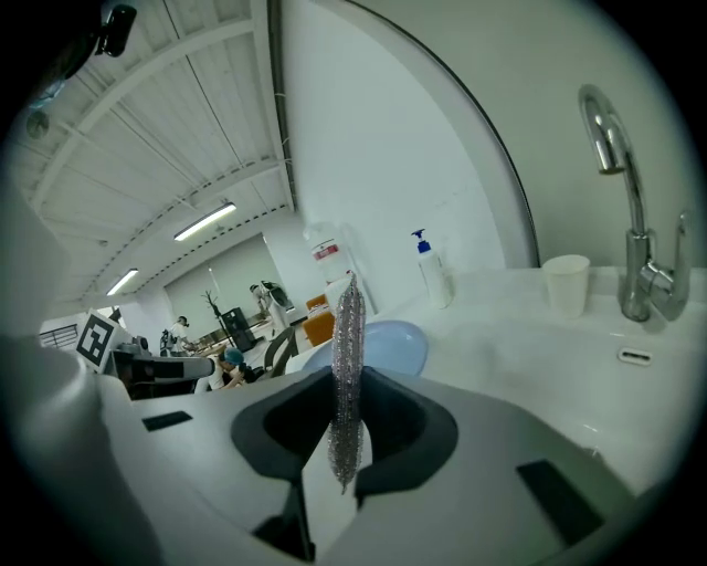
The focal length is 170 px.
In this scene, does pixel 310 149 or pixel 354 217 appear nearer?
pixel 354 217

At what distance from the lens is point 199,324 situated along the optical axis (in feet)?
10.68

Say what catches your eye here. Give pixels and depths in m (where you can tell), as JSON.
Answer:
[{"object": "faucet", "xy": [637, 265]}, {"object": "white cup", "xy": [567, 281]}, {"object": "scrubber", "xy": [347, 364], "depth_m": 0.093}, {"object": "plate", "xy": [380, 347], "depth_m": 0.338}]

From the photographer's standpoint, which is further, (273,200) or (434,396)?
(273,200)

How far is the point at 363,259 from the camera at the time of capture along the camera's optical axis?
1.12 metres

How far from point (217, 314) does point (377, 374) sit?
4.60 metres

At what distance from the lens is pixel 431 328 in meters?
0.34

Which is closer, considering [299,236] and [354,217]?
[354,217]

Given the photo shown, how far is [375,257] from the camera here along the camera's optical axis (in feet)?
3.07

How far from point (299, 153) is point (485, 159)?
6.029 ft

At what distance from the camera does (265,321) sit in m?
3.68

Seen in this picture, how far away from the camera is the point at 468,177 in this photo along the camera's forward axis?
0.28 m

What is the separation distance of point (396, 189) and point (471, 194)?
0.28 metres

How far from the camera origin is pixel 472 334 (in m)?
0.26

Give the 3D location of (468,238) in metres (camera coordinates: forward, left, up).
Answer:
(0.350, -0.291, 0.111)

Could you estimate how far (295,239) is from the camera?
369.9 centimetres

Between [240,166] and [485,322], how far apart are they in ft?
10.08

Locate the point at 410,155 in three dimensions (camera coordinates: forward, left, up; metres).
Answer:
(0.388, -0.172, 0.361)
